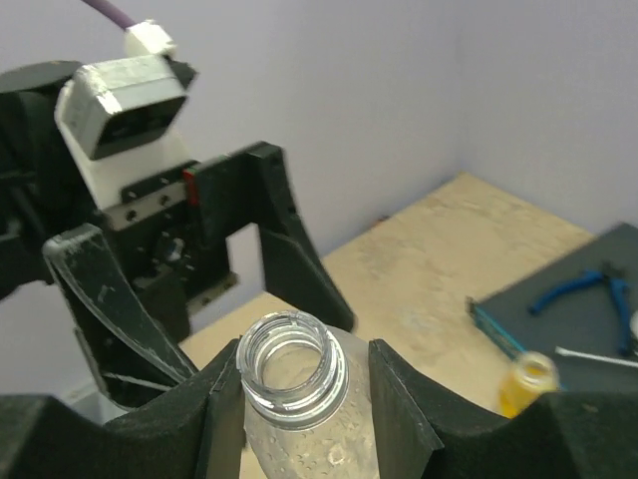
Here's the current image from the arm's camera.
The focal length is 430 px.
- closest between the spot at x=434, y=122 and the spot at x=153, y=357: the spot at x=153, y=357
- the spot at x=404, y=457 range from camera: 7.6 cm
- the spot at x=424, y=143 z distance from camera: 86.6 cm
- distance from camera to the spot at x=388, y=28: 71.1 cm
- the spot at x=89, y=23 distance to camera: 51.7 cm
